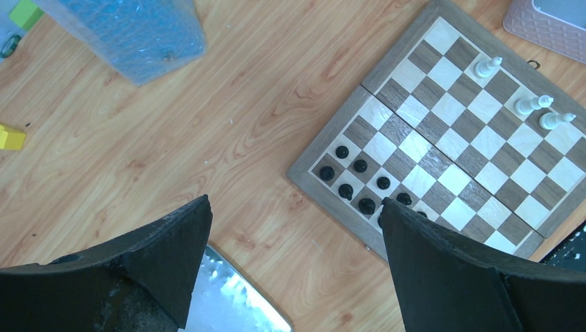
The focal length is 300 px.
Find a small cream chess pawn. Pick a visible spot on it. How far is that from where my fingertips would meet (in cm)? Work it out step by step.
Where the fingertips would meet: at (295, 204), depth ≈ 14.9 cm
Small cream chess pawn: at (528, 105), depth ≈ 33.7 cm
Ahead = object depth - fingertip depth = 33.7 - 14.9 = 18.8 cm
Right of the fingertips ≈ 26.4 cm
Down from the fingertips ≈ -9.0 cm
Straight-line distance = √(ahead² + right² + down²) = √(18.8² + 26.4² + (-9.0)²) = 33.6 cm
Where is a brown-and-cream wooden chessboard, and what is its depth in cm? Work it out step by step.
Position in the image: (487, 171)
Edges: (362, 83), (547, 236)
Apparent size = √((547 - 362)² + (236 - 83)²) = 240 px
True size ≈ 28.5 cm
Depth = focal length · true size / apparent size = 300 · 28.5 / 240 = 35.6 cm
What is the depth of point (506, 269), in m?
0.067
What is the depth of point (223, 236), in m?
0.403
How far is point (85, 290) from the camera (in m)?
0.060
